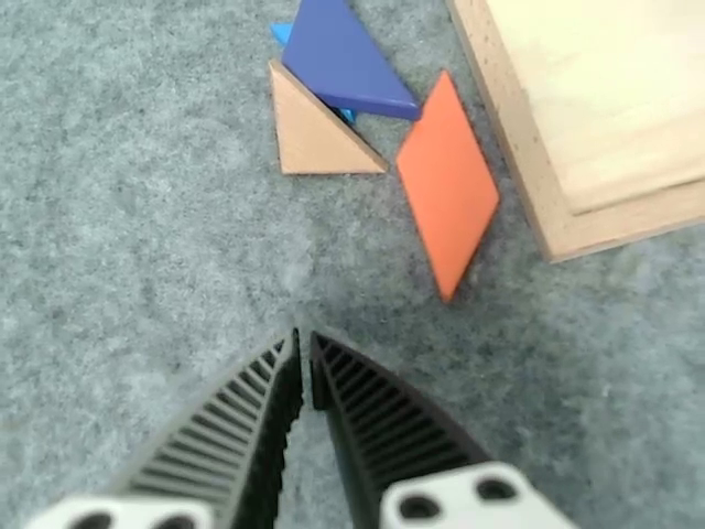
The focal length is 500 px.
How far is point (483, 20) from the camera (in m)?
0.150
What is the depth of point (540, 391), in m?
0.131
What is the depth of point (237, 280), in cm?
14.9
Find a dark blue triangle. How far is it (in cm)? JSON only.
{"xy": [343, 56], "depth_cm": 15.6}
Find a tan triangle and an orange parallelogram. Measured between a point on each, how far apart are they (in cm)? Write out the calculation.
Tan triangle: pixel (314, 137), depth ≈ 14.7 cm
Orange parallelogram: pixel (446, 198), depth ≈ 14.1 cm
Difference across the image ≈ 4.2 cm
Depth difference = 14.7 − 14.1 = 0.6 cm
Total distance = √(difference across the image² + depth difference²) = √(4.2² + 0.6²) = 4.2 cm
